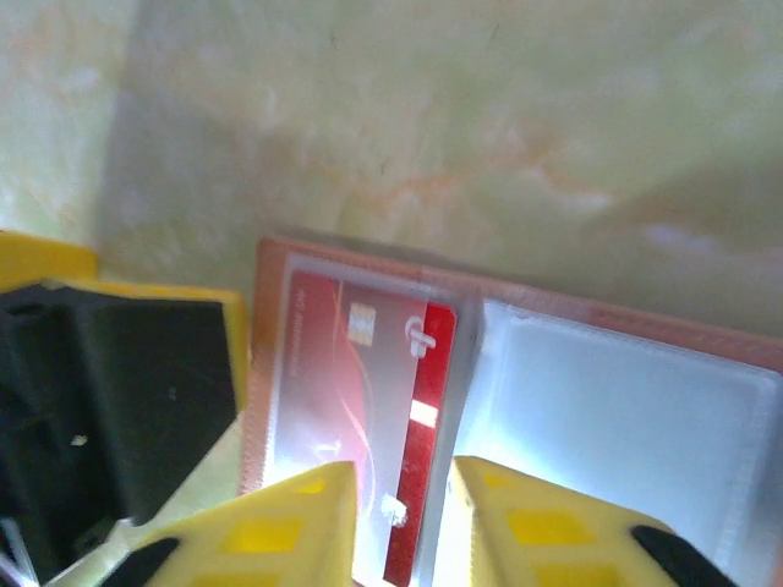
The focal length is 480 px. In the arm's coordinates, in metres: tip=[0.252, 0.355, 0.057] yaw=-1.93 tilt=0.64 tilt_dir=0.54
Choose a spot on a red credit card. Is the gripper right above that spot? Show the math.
Red credit card: at (362, 367)
Going straight down, the gripper lands at: (471, 426)
Offset right in the picture ≈ -0.031 m
Offset up in the picture ≈ 0.014 m
Picture right, in the arm's axes = (cos(yaw), sin(yaw)) = (cos(-1.93), sin(-1.93)) = (-0.352, -0.936)
Picture up, in the arm's axes = (-sin(yaw), cos(yaw)) = (0.936, -0.352)
Move = offset right × picture right + offset up × picture up = -0.031 × (-0.352, -0.936) + 0.014 × (0.936, -0.352) = (0.024, 0.024) m
Target = tip + move = (0.252, 0.355) + (0.024, 0.024) = (0.276, 0.379) m
Distance to move = √(0.024² + 0.024²) = 0.034 m
Lined up (within 0.02 m)? 0.034 ≥ 0.02, so no
